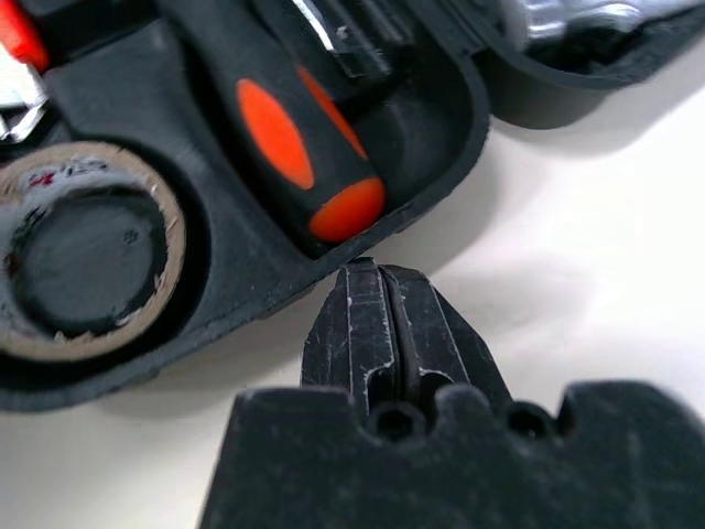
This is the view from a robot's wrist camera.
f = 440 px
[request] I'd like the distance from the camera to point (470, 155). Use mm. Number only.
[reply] 112
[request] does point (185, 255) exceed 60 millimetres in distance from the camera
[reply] yes
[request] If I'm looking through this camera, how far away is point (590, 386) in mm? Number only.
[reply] 64
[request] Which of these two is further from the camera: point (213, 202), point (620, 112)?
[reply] point (620, 112)
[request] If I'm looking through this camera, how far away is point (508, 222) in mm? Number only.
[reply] 132
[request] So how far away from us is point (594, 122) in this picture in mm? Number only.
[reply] 142
